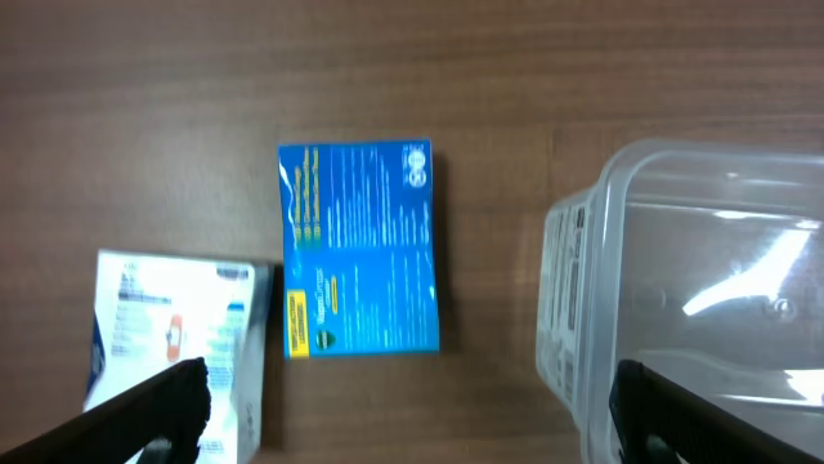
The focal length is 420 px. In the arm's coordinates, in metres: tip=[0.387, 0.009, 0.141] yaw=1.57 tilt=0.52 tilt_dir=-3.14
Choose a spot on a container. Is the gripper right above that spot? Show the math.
Container: pixel (683, 268)
Where the gripper would land: (411, 313)
Error right in the image ≈ 0.163 m
Error up in the image ≈ 0.024 m
Image right, in the arm's axes = (cos(yaw), sin(yaw)) = (cos(1.57), sin(1.57)) = (0.001, 1.000)
Image up, in the arm's axes = (-sin(yaw), cos(yaw)) = (-1.000, 0.001)
Move = error right × image right + error up × image up = 0.163 × (0.001, 1.000) + 0.024 × (-1.000, 0.001) = (-0.024, 0.163) m
New position = tip + move = (0.387, 0.009) + (-0.024, 0.163) = (0.363, 0.172) m
Length of the move = √((-0.024)² + 0.163²) = 0.165 m
Lined up (within 0.02 m)? 0.165 ≥ 0.02, so no
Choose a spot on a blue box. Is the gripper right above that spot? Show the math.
Blue box: pixel (355, 186)
Where the gripper would land: (411, 313)
Error right in the image ≈ -0.029 m
Error up in the image ≈ 0.066 m
Image right, in the arm's axes = (cos(yaw), sin(yaw)) = (cos(1.57), sin(1.57)) = (0.001, 1.000)
Image up, in the arm's axes = (-sin(yaw), cos(yaw)) = (-1.000, 0.001)
Move = error right × image right + error up × image up = -0.029 × (0.001, 1.000) + 0.066 × (-1.000, 0.001) = (-0.066, -0.029) m
New position = tip + move = (0.387, 0.009) + (-0.066, -0.029) = (0.321, -0.020) m
Length of the move = √((-0.066)² + (-0.029)²) = 0.072 m
Lined up (within 0.02 m)? 0.072 ≥ 0.02, so no
